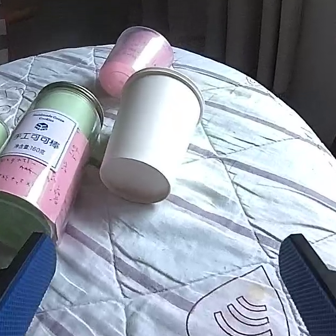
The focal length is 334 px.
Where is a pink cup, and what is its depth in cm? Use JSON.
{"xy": [134, 60], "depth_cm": 33.0}
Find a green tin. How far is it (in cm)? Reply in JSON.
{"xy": [37, 165], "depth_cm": 20.1}
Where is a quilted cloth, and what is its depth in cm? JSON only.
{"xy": [171, 294], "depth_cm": 18.9}
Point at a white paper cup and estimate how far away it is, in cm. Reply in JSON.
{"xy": [153, 138], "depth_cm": 22.9}
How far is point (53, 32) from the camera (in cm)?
129.4
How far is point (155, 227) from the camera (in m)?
0.229
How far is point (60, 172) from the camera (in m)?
0.212
